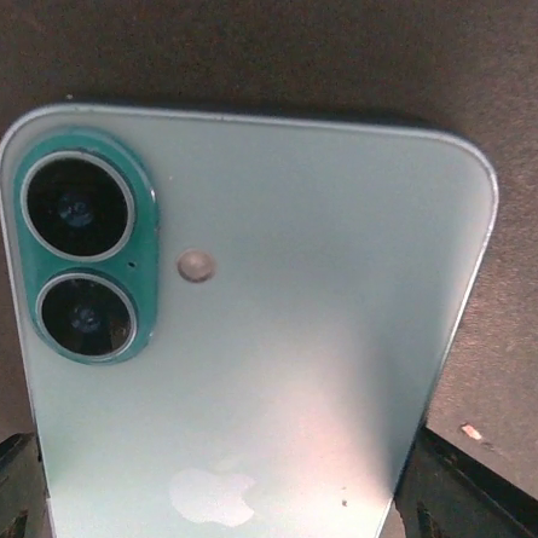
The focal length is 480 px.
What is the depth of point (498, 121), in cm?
6.5
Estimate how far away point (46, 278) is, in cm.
7.0
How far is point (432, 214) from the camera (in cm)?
6.5
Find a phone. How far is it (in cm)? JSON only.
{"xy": [242, 284], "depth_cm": 7.1}
